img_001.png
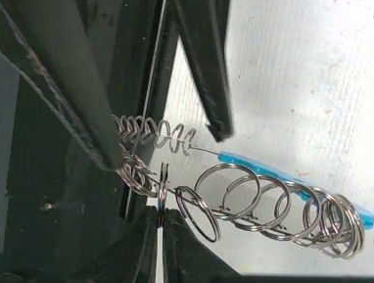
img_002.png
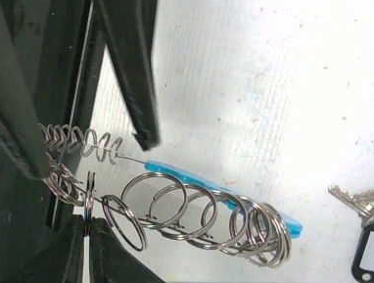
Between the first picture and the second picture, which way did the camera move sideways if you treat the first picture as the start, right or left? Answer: right
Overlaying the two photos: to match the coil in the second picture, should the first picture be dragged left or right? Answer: left
